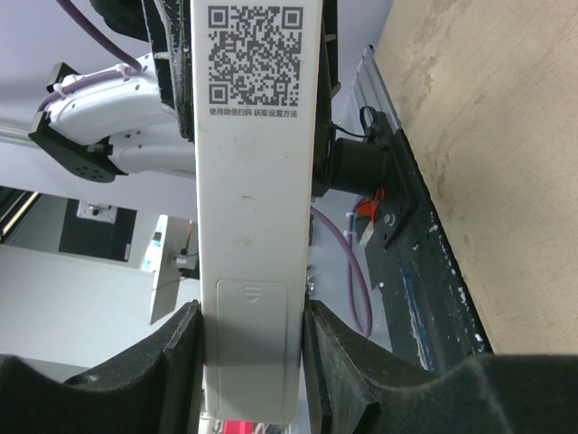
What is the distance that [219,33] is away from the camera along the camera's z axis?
0.10 metres

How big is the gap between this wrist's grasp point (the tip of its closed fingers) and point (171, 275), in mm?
1235

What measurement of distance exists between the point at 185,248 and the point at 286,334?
124.8cm

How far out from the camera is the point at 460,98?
361mm

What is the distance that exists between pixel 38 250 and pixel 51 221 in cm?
31.8

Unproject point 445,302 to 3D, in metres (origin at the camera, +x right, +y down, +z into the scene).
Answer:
(0.123, 0.068, 0.318)

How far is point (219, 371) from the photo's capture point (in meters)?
0.12

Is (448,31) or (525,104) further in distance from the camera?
(448,31)

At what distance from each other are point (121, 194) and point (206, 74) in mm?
1061

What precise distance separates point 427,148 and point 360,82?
0.32 meters

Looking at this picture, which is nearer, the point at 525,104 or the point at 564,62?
the point at 564,62

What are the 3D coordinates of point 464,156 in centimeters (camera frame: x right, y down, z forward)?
(14.5, -5.0, 33.7)

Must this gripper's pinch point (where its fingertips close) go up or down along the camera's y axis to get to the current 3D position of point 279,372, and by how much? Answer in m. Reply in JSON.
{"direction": "down", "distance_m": 0.022}

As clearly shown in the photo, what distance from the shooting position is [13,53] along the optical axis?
2.288 ft

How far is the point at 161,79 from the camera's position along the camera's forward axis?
0.18m

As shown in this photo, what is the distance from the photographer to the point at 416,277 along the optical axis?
36.9cm

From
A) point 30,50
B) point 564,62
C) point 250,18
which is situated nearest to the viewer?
point 250,18

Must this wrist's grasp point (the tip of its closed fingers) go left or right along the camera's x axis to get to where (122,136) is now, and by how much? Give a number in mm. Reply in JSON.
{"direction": "left", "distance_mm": 184}

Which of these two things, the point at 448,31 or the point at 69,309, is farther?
the point at 69,309

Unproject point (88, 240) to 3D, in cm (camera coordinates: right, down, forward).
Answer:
(-65.4, 7.5, 122.6)

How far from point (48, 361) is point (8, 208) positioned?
1.42 m

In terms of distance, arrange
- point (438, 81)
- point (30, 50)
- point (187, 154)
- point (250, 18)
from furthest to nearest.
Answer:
1. point (30, 50)
2. point (187, 154)
3. point (438, 81)
4. point (250, 18)

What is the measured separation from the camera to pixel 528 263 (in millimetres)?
246

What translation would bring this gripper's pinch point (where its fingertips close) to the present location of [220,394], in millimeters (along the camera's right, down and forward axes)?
(-9, 30, -21)

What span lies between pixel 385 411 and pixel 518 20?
33.7cm

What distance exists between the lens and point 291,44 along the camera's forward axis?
99 mm

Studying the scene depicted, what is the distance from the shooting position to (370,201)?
0.49 metres
